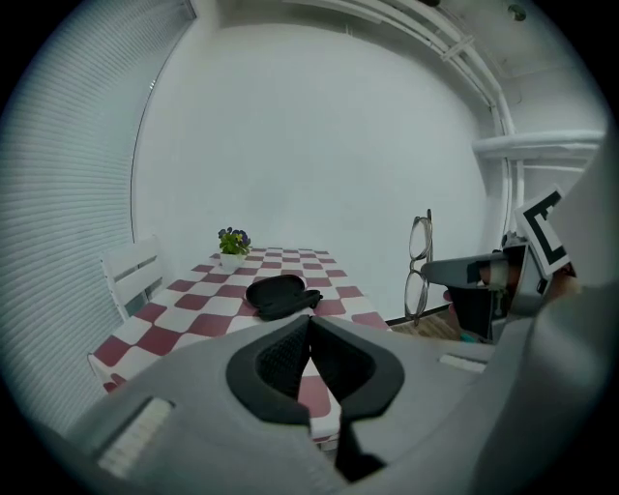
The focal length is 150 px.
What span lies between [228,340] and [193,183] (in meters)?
0.957

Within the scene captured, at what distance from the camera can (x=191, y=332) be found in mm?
217

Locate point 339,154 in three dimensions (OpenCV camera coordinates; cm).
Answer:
(18.3, -54.2, 75.9)

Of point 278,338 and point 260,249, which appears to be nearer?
point 278,338

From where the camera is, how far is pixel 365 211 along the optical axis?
0.867 meters

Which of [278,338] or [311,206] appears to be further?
[311,206]

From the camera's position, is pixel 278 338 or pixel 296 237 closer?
pixel 278 338

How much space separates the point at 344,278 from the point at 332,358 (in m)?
0.459

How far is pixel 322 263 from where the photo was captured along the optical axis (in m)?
0.656

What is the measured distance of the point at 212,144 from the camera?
0.633m

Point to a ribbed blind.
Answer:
[68,175]

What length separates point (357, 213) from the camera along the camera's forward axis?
86.2 centimetres

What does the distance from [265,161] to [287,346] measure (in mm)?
854

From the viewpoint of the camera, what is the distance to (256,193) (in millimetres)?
751

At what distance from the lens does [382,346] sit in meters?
0.060

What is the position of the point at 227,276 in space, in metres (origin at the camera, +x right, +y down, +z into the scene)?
(-0.273, 0.102, 0.452)

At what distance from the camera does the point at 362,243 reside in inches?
36.09

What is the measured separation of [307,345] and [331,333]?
3.1 cm
